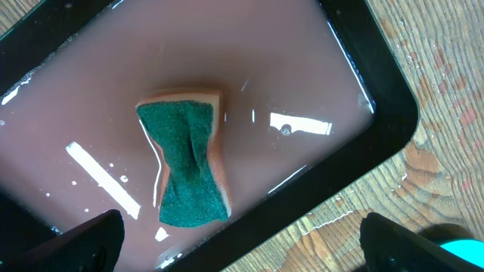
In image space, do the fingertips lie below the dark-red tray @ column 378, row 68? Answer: Yes.
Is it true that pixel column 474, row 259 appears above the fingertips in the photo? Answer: No.
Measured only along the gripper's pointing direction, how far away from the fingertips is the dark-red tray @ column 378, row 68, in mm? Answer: I'd say 88 mm.
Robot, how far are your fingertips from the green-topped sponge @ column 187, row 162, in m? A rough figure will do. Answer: I'd put it at 0.07 m.
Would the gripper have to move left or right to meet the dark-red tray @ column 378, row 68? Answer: Right, no doubt.
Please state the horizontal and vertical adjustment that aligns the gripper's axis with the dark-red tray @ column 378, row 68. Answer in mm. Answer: Move 87 mm right and 43 mm up.
